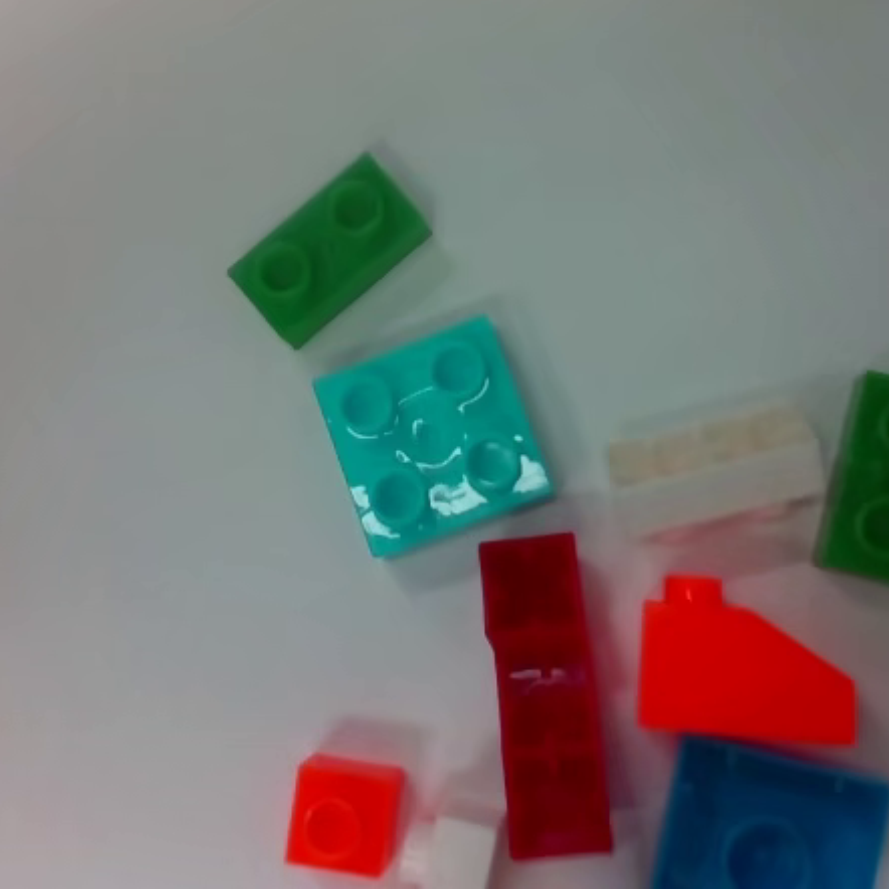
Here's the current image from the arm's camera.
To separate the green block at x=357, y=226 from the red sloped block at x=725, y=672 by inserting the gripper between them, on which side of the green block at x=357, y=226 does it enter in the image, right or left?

right

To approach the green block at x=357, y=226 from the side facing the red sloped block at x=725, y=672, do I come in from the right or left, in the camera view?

right

